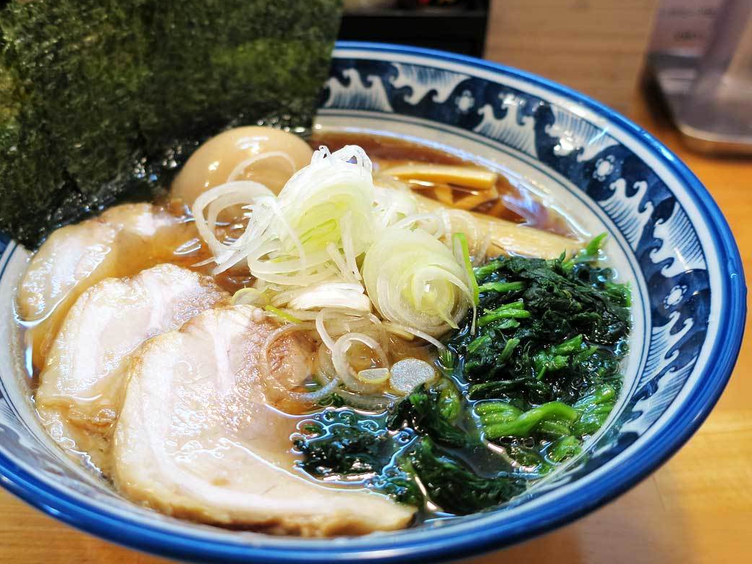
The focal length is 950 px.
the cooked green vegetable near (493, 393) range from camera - 0.23m
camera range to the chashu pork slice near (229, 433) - 0.21m
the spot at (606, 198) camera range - 0.27m
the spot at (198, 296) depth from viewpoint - 0.25m
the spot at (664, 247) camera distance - 0.24m
